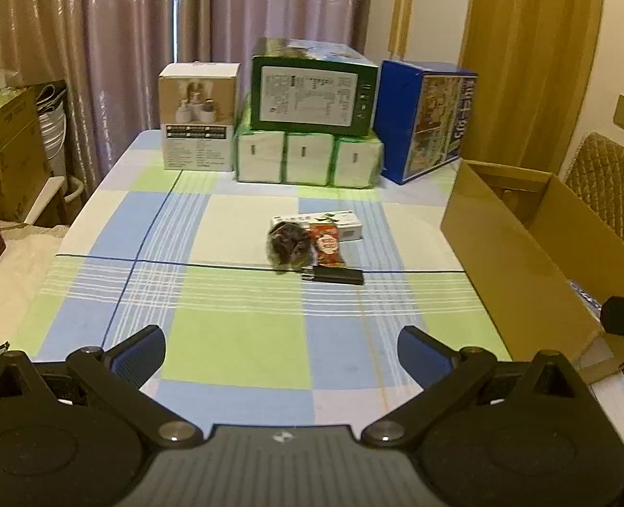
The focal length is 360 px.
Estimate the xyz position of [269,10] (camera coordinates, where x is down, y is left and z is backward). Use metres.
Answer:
(-0.992, 0.155, -1.212)

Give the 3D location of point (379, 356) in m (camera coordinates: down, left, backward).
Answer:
(0.110, -0.073, -0.367)

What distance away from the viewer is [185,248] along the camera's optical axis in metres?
0.459

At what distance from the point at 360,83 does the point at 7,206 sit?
1.089m

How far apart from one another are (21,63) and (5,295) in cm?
132.8

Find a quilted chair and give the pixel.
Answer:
[622, 197]

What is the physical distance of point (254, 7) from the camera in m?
1.210

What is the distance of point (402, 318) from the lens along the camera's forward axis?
0.415 meters

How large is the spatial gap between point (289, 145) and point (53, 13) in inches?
57.45

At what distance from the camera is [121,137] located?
57.24 inches

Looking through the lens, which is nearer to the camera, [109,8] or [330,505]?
[330,505]

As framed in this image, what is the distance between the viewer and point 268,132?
55.4cm

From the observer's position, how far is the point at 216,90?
1.736 ft

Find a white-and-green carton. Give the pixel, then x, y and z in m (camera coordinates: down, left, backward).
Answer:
(320, 221), at (-0.045, -0.012, -0.499)

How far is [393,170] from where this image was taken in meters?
0.664

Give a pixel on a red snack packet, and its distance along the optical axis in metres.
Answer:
(326, 248), 0.468 metres

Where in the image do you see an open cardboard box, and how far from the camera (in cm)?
[526,267], 35.4 cm

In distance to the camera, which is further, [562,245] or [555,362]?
[562,245]

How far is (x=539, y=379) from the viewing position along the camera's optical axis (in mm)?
74

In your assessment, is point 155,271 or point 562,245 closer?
point 155,271

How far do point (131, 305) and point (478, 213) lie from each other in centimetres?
45.9
